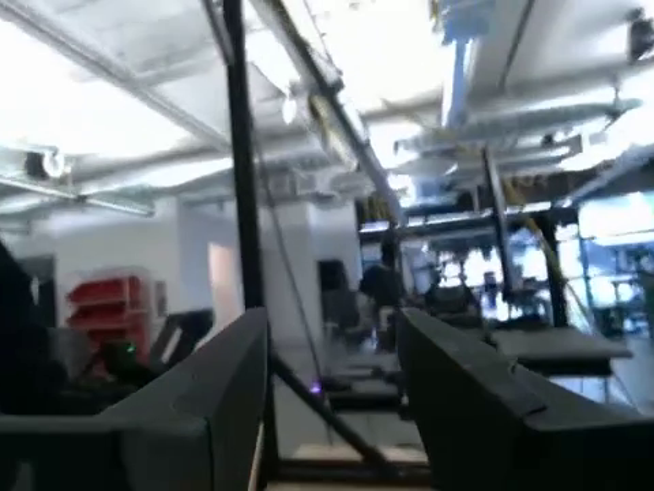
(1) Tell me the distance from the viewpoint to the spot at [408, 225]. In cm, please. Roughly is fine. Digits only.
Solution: 568
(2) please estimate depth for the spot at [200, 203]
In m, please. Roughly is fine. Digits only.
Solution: 5.76
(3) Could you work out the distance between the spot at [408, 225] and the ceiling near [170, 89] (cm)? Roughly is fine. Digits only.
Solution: 319
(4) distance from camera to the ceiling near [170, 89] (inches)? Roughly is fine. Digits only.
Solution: 160
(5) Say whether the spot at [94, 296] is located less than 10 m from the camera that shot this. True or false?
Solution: true
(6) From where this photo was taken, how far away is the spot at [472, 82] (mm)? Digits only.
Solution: 4650
